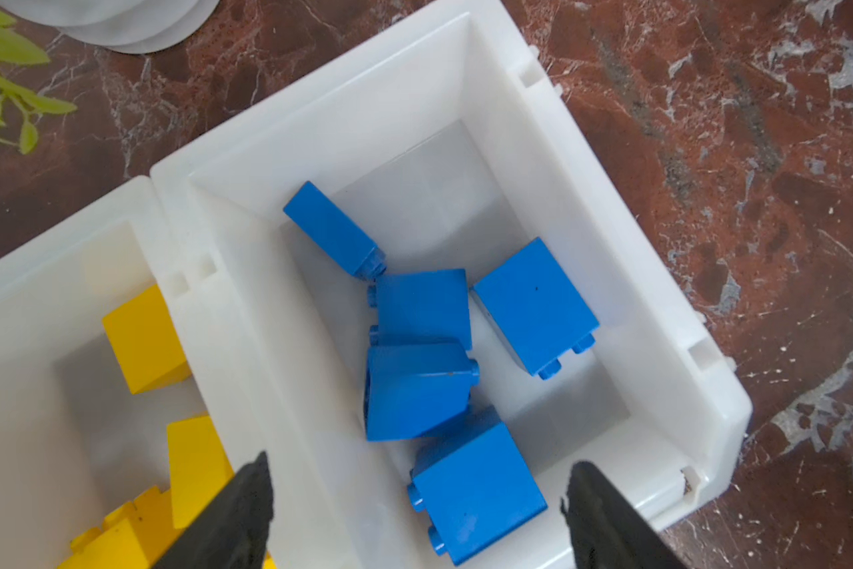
Query: If the photo were read like a map with north at the top, which of the blue brick located at [476, 491] or the yellow lego located at [143, 341] would be further south?
Result: The blue brick.
Query: If the image's left-right axis were kept as is, which side of the blue lego located at [534, 305] would the yellow lego located at [143, 341] be on: left or right?
Result: Left.
Query: To reach the yellow lego located at [143, 341] from the image centre, should the gripper move away from or towards the image's left edge?
Result: Towards.
Query: From the wrist camera's view, which side of the blue lego located at [534, 305] faces toward the gripper: right or left?
Result: Left.
